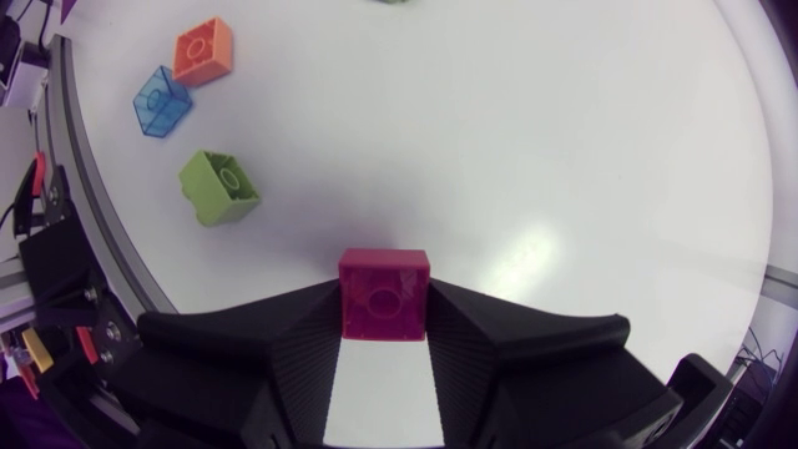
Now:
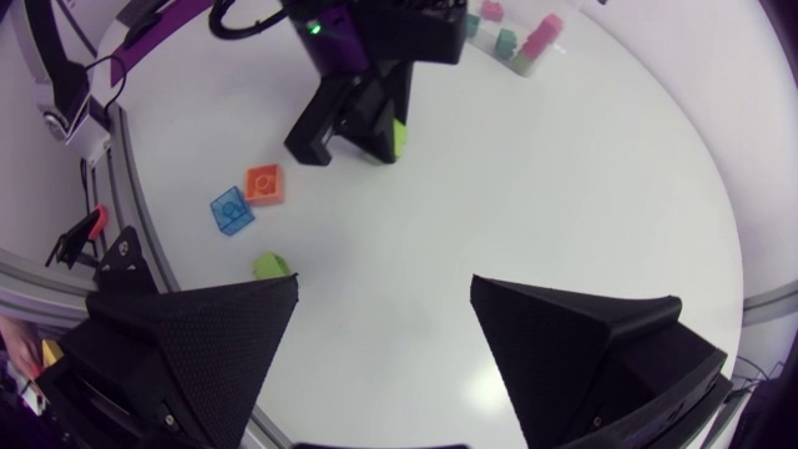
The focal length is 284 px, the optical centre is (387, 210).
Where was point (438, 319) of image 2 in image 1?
[478, 245]
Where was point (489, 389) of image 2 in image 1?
hidden
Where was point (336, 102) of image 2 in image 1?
out of view
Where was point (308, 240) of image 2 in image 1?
[265, 121]
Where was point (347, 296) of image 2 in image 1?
[330, 208]
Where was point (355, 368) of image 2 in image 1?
hidden
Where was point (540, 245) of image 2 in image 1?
[618, 141]
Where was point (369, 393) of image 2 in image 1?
[372, 356]
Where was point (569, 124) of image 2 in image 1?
out of view
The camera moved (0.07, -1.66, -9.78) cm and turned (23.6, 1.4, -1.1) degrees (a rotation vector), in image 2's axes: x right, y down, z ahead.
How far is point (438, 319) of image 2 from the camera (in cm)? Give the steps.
In image 1: (478, 245)
Lens distortion: too large to triangulate
Depth by eye ≈ 22.1 cm
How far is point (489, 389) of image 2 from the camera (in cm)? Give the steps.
In image 1: hidden, so can't triangulate
Depth by eye ≈ 19.9 cm
